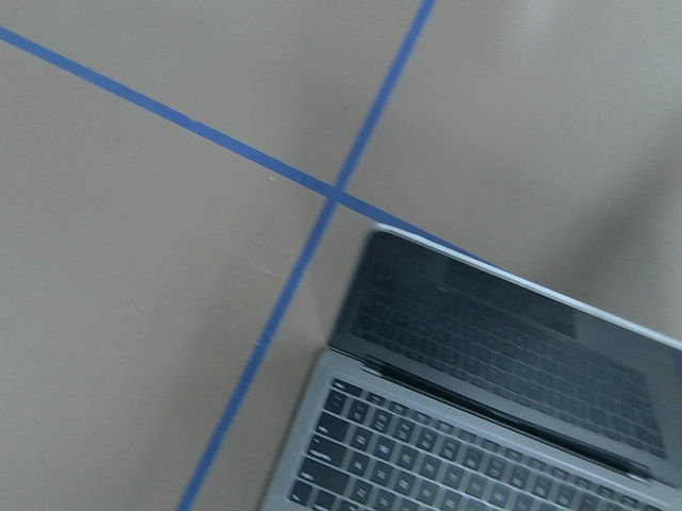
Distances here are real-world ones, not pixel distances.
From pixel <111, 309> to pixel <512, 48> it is 0.396 m.
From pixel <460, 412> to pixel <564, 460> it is 0.089 m.
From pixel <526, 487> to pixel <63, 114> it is 0.484 m.
